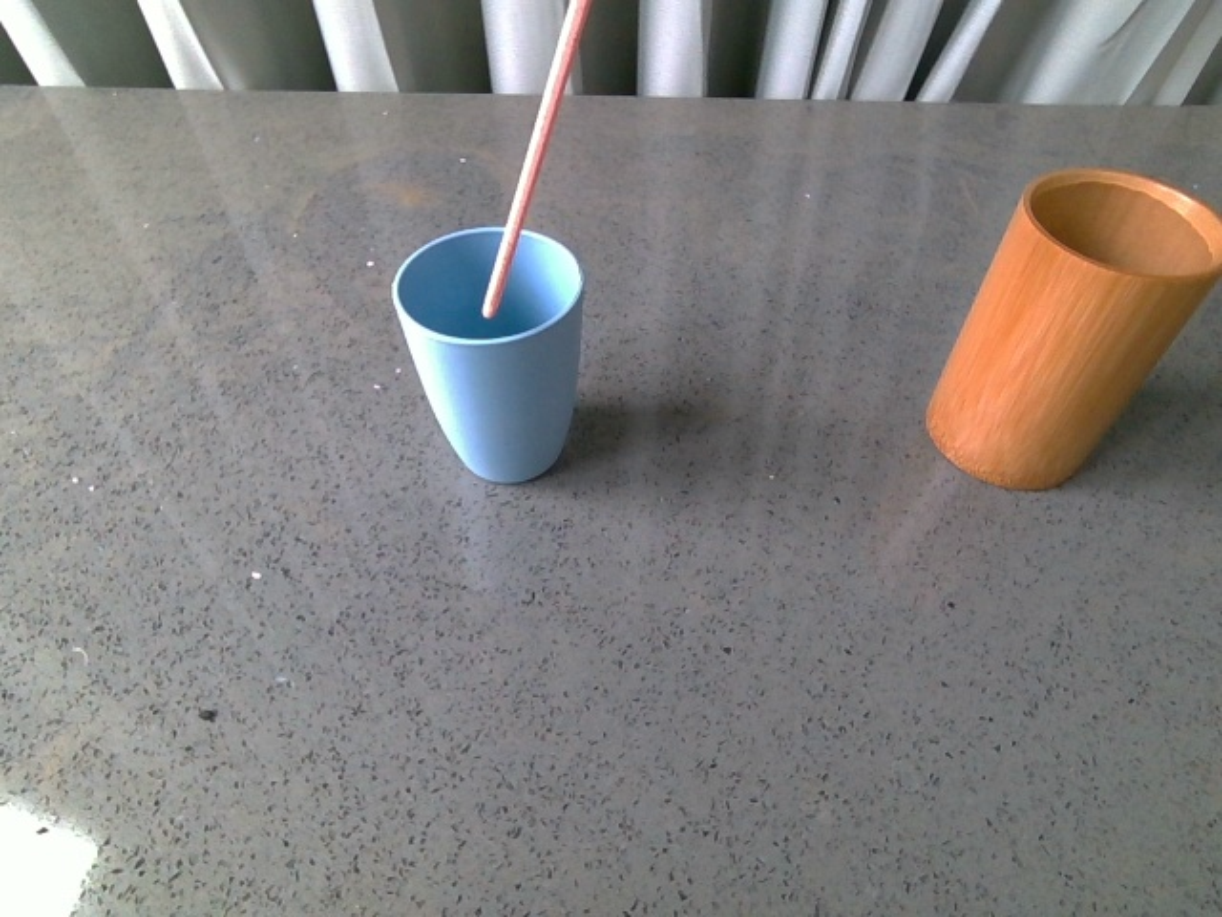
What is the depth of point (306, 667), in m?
0.317
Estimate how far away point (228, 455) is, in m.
0.391
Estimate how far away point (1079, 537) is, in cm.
36.7
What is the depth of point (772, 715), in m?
0.308
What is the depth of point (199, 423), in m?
0.406
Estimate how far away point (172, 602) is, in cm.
33.5
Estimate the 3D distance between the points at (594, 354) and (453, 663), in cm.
20.0
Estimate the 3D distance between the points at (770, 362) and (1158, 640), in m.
0.232
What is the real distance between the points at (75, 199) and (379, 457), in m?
0.351
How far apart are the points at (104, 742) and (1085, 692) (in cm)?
40.5
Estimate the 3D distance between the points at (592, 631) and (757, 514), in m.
0.102
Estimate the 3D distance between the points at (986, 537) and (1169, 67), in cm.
52.9
